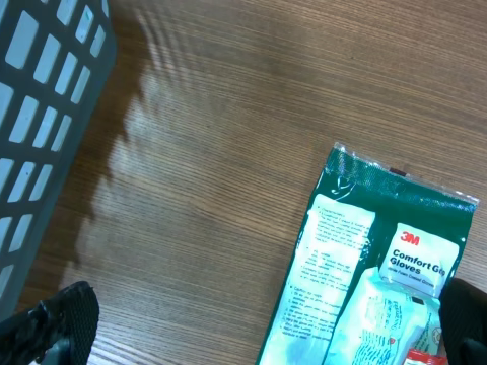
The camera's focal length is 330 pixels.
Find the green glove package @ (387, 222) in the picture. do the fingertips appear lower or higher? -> Lower
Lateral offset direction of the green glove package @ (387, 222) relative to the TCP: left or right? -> Right
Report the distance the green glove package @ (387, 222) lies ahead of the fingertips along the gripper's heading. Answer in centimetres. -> Roughly 16.1 cm
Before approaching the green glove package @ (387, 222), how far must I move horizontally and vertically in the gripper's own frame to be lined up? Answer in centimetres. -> Right by 9.7 cm, down by 7.7 cm
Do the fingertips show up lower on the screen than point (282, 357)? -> No
